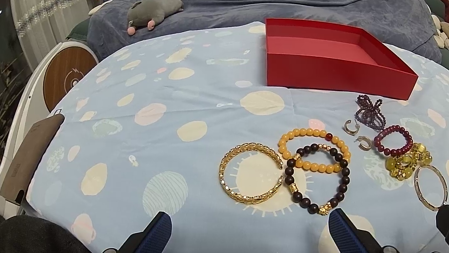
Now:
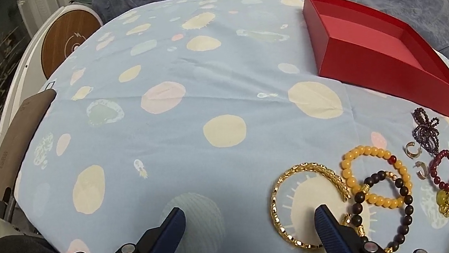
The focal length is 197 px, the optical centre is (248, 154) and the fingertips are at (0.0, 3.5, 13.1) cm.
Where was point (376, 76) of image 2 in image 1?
[321, 78]
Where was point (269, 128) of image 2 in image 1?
[223, 125]
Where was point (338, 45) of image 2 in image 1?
[278, 59]
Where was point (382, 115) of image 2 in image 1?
[322, 106]
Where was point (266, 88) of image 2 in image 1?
[223, 100]
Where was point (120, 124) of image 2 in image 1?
[119, 134]
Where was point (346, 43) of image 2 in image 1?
[286, 55]
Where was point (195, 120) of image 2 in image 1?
[172, 126]
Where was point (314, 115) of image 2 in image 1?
[258, 113]
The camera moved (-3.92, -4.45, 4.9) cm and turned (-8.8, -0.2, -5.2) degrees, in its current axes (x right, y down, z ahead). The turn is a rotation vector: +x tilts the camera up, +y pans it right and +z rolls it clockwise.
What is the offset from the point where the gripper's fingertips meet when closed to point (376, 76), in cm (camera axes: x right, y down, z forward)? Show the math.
Match in image 1: (321, 78)
Lens distortion: too large to triangulate
Depth by eye ≈ 16.8 cm
Right of the camera ≈ 13.9 cm
Down from the camera ≈ -8.4 cm
From the fingertips = (right, down, depth) − fingertips = (13.9, -8.4, 16.8) − (0.0, 3.5, 13.1) = (13.9, -11.9, 3.7) cm
Is that point where the fingertips would close? no
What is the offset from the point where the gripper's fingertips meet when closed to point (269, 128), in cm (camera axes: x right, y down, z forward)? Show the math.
Match in image 1: (223, 125)
Lens distortion: small
With the camera's turn undone = (223, 125) rotated by (8.8, 0.2, 5.2) degrees = (227, 91)
Parallax in x = 227 − 269 = -42 px
Pixels from centre = 227 − 248 = -21 px
Depth = (focal length × move right − pixels from centre × move ahead) ÷ parallax = (197 × (-3.92) − (-21) × 4.9) ÷ (-42) = (-772.24 − (-102.9)) ÷ (-42) = -669.34 ÷ (-42) = 15.9 cm
Right of the camera = (x − centre x) × depth ÷ focal length = (269 − 248) × 15.9 ÷ 197 = 1.7 cm
Down from the camera = (y − centre y) × depth ÷ focal length = (128 − 154) × 15.9 ÷ 197 = -2.1 cm
From the fingertips = (right, down, depth) − fingertips = (1.7, -2.1, 15.9) − (0.0, 3.5, 13.1) = (1.7, -5.6, 2.8) cm
Is that point where the fingertips would close? no
